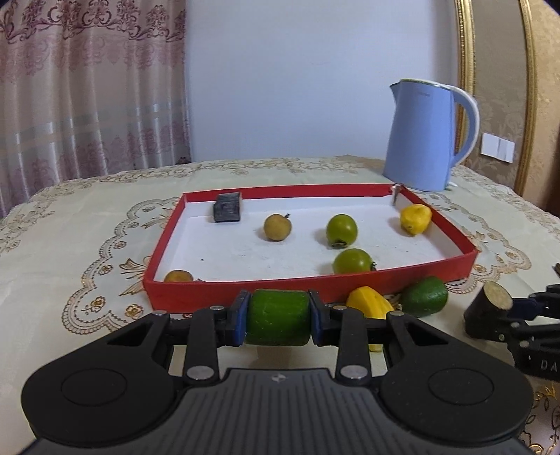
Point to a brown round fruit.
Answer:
(277, 228)

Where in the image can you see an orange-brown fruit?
[178,276]

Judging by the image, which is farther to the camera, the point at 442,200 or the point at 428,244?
the point at 442,200

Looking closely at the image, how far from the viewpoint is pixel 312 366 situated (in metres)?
0.158

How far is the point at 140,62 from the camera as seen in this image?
85.9 cm

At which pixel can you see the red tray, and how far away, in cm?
(222,293), 18.4 cm

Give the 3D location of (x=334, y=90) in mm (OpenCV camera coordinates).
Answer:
(244, -623, 1014)

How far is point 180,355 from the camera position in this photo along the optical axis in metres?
0.156

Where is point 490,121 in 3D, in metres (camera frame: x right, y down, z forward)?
(0.835, -0.437, 0.706)

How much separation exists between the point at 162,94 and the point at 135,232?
1.056m

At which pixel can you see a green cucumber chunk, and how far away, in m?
(278, 314), 0.127 m

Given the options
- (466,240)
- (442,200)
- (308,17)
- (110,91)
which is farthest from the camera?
(308,17)

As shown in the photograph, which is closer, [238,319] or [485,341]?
[238,319]

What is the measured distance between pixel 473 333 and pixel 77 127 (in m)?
1.129

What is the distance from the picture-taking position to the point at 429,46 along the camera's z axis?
0.738 m

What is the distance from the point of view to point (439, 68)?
766 mm

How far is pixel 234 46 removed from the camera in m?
0.991

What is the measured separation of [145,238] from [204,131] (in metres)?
1.092

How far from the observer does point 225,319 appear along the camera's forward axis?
4.01 inches

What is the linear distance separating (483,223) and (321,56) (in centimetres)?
97.1

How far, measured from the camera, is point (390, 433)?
0.125 feet
